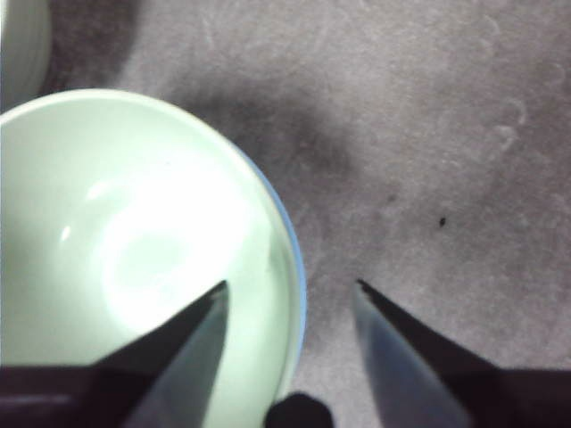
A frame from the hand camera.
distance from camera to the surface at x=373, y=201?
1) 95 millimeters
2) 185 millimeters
2
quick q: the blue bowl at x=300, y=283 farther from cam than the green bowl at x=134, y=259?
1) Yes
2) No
2
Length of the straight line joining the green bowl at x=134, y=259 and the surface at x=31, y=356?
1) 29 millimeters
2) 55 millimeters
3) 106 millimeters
2
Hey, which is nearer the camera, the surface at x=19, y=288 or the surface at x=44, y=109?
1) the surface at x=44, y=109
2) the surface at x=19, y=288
1
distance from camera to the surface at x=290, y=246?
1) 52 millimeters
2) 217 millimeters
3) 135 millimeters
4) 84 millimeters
3
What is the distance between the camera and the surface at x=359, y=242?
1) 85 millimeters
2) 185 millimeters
2
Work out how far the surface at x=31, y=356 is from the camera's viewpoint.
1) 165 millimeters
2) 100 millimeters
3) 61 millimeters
1
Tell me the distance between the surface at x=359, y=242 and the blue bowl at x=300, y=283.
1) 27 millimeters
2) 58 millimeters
2
